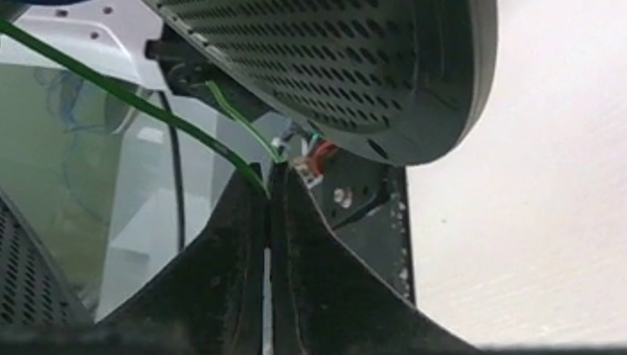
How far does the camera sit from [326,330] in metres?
0.08

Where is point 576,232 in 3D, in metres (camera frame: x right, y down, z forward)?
(0.117, 0.024, 0.356)

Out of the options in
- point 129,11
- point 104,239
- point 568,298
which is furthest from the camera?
point 104,239

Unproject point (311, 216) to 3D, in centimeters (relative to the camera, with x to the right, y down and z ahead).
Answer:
(0.0, 0.6, 11.6)

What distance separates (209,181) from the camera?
79.7cm

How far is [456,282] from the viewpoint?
423 millimetres

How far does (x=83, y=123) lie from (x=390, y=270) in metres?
0.61

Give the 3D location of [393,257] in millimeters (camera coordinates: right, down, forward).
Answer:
(47, 47, 474)

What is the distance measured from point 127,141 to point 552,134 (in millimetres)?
664

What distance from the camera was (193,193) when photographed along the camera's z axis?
2.583 feet

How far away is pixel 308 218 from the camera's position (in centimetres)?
11.4

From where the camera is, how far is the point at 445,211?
44.4 centimetres

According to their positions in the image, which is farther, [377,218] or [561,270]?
[377,218]

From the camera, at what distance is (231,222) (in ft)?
0.37

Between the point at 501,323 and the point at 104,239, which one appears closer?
the point at 501,323

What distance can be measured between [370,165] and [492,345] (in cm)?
15.9

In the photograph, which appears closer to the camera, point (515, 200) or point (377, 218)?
point (515, 200)

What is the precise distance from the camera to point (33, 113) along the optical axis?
974 millimetres

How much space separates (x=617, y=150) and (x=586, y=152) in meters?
0.02

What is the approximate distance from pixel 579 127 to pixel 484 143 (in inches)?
2.62

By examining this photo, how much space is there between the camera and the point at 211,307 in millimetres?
82

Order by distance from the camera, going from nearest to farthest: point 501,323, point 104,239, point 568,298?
point 568,298, point 501,323, point 104,239

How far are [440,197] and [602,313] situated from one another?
0.14 meters
